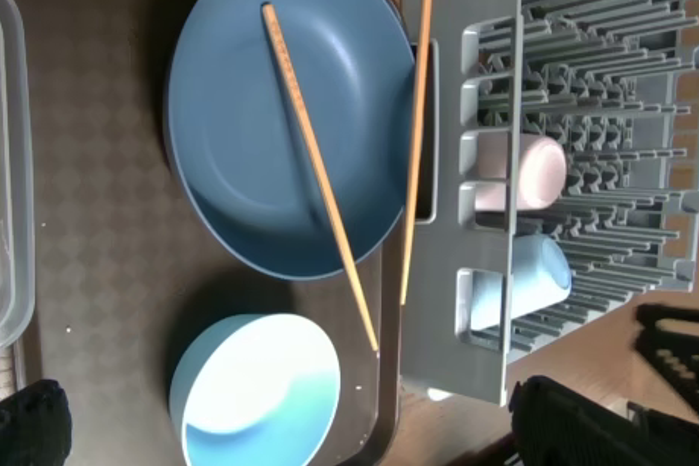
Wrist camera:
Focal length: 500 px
Q: Measure how far the thin wooden chopstick seen at (x=281, y=55) sits above or below the gripper's centerline in the wrist view. Round it.
A: 3 cm up
Q: In this image, is the pale pink cup seen at (x=543, y=175) less than 70 cm from the tips of the fingers?
A: yep
Q: What's the range from the camera to the thin wooden chopstick seen at (x=281, y=55)? Round it.
A: 32 cm
